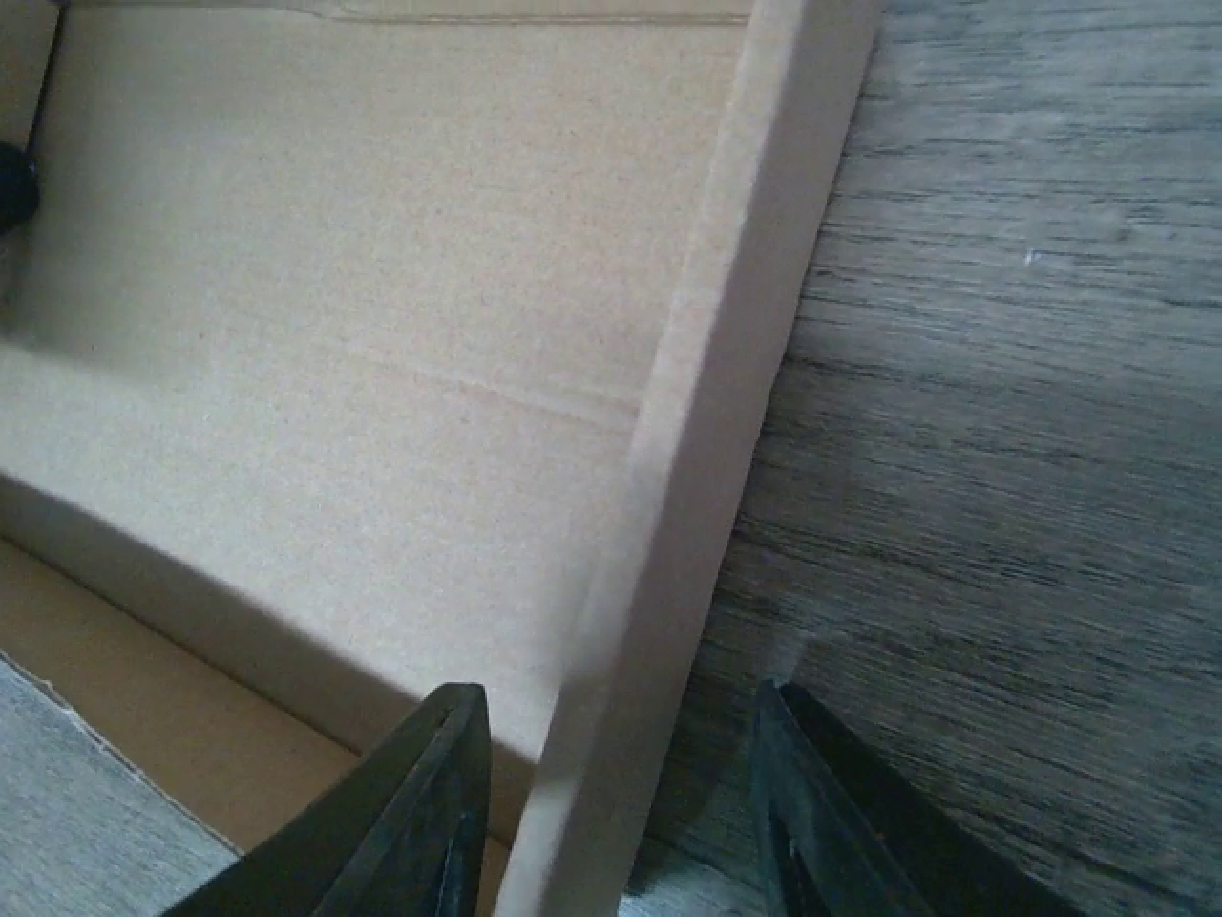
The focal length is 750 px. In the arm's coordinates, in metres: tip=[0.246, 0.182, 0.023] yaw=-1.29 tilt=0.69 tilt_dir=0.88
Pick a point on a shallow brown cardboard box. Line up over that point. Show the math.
Shallow brown cardboard box: pixel (401, 300)
Spot straight below the gripper: (619, 727)
Offset right in the picture ≈ -0.047 m
Offset up in the picture ≈ 0.066 m
Picture right, in the arm's axes = (cos(yaw), sin(yaw)) = (cos(-1.29), sin(-1.29)) = (0.277, -0.961)
Picture up, in the arm's axes = (-sin(yaw), cos(yaw)) = (0.961, 0.277)
Move = offset right · picture right + offset up · picture up = -0.047 · (0.277, -0.961) + 0.066 · (0.961, 0.277) = (0.050, 0.063) m
New position = tip + move = (0.246, 0.182) + (0.050, 0.063) = (0.296, 0.245) m
Distance to move = √(0.050² + 0.063²) = 0.080 m
Lined up to begin with (within 0.02 m)? 0.080 ≥ 0.02, so no
